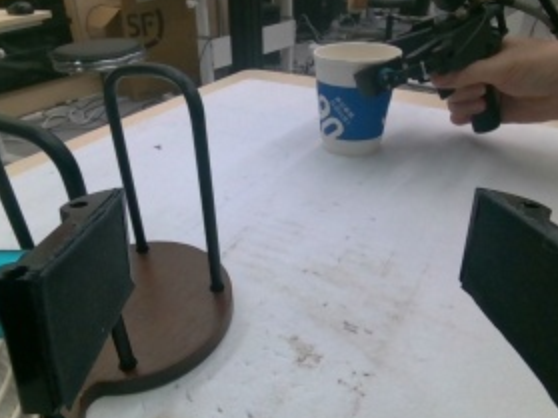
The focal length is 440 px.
[request] What depth would a depth sensor at the camera report for pixel (223, 3)?
[reply] 2.345 meters
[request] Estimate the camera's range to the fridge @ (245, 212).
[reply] Not in this picture
[request] Can the camera see the brown holder right now? Return a boolean.
[reply] True
[request] How far apart, point to point, are pixel (345, 189) and pixel (523, 151)?
[reply] 0.196 meters
